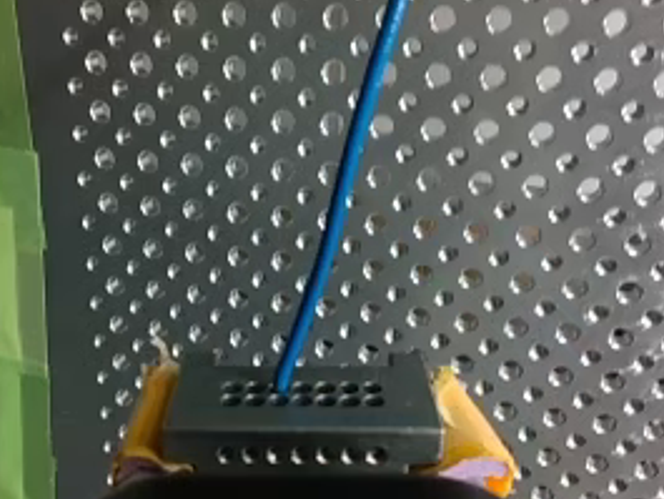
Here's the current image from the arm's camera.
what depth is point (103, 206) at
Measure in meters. 0.334 m
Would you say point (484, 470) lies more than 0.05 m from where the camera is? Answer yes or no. Yes
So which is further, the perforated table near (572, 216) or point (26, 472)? Point (26, 472)
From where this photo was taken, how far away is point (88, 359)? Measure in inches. 14.2 in
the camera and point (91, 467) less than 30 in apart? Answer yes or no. Yes
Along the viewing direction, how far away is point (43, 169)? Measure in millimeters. 332 mm
